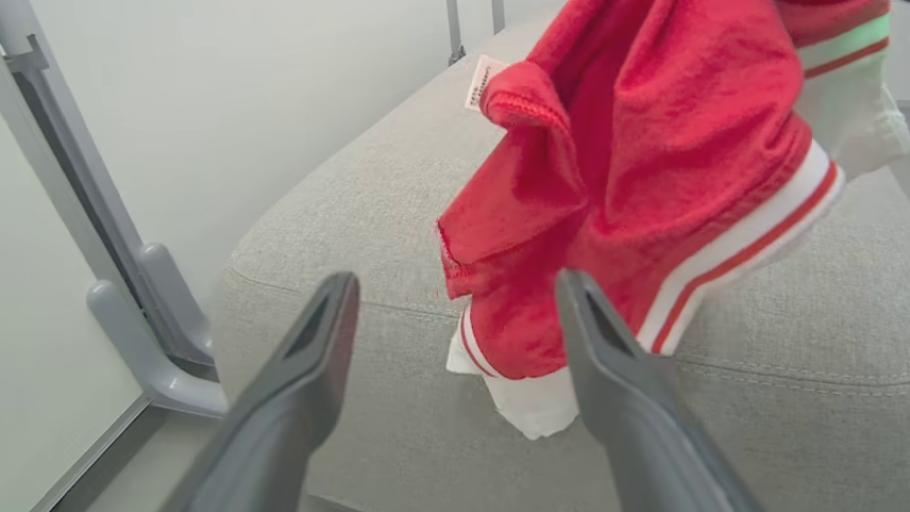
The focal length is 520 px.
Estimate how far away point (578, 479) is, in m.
0.323
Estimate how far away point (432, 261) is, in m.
0.363
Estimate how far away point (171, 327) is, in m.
0.698
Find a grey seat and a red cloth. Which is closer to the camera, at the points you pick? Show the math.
Grey seat: at (833, 373), depth ≈ 26.7 cm
Red cloth: at (658, 138), depth ≈ 15.9 cm
Comparison: 15.9 < 26.7
Closer: red cloth
